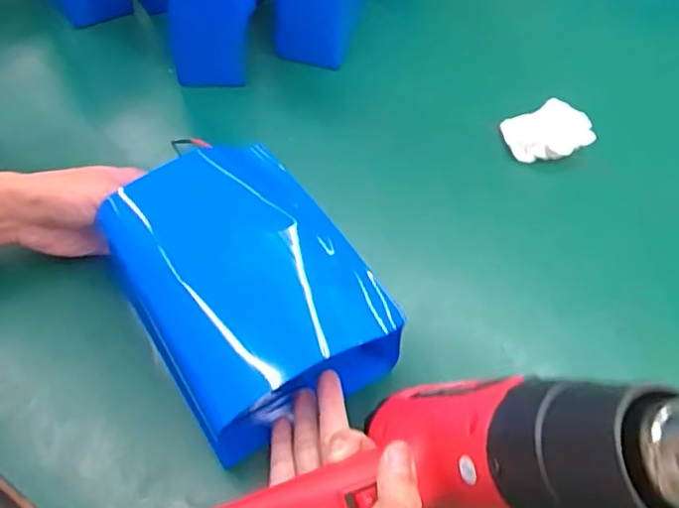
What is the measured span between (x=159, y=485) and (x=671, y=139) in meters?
0.616

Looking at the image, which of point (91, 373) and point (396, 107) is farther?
point (396, 107)

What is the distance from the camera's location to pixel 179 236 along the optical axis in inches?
19.09

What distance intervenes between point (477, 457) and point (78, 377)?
1.103ft

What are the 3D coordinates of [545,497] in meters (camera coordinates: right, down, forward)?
(0.088, 0.105, 0.274)

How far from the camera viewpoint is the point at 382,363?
48.4cm

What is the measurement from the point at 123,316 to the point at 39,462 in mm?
124

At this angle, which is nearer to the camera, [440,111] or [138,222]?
[138,222]

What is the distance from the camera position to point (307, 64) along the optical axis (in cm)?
71.1

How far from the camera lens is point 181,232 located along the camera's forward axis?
48.4 cm

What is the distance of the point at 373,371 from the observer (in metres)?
0.484

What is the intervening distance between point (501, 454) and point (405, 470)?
53 millimetres

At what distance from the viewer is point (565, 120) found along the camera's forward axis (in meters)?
0.639

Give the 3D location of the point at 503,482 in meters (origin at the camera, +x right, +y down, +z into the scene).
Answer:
(0.074, 0.102, 0.285)

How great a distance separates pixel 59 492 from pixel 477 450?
0.315m

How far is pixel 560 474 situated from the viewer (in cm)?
26.7

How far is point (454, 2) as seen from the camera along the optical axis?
81.7 cm

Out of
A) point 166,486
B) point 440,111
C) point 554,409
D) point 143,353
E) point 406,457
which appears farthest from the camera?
point 440,111

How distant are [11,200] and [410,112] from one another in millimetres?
395

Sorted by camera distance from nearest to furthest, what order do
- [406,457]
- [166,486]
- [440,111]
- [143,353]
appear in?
[406,457] → [166,486] → [143,353] → [440,111]

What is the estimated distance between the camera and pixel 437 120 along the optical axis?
0.673 metres

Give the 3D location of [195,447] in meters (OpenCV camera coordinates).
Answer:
(-0.107, 0.144, 0.474)

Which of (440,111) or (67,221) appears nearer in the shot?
(67,221)
